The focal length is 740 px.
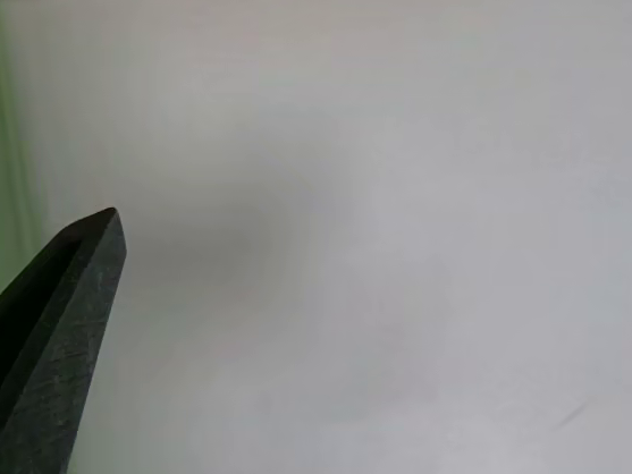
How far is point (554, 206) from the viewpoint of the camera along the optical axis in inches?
12.02

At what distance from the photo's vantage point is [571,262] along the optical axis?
30.2 cm

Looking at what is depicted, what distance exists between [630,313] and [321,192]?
13.8cm

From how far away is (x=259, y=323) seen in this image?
29.1 centimetres

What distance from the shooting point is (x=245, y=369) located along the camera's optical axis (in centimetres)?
28.8

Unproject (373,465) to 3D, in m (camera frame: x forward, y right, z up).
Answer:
(0.286, 0.023, -0.090)

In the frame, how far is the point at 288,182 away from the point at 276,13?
0.236ft

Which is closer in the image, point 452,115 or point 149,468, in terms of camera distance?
point 149,468

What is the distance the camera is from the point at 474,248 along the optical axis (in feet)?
0.986

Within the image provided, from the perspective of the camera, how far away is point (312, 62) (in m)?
0.308

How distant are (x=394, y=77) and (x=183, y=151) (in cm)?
9.2

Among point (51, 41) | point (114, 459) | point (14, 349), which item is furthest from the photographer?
point (51, 41)

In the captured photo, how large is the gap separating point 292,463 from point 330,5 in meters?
0.188

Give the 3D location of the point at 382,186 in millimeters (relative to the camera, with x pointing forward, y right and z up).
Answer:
(302, 28, 20)

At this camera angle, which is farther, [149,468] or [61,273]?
[149,468]

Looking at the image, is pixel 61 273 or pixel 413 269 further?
pixel 413 269

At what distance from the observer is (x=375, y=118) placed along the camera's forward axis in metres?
0.306

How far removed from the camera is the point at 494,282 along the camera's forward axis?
0.981ft

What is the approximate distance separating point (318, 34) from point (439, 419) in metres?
0.165

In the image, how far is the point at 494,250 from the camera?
0.987 feet

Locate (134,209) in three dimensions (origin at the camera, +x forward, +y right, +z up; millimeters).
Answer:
(294, -71, 11)

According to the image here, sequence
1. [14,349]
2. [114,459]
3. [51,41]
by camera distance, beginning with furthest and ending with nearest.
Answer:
[51,41]
[114,459]
[14,349]

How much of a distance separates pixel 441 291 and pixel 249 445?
9.8 centimetres
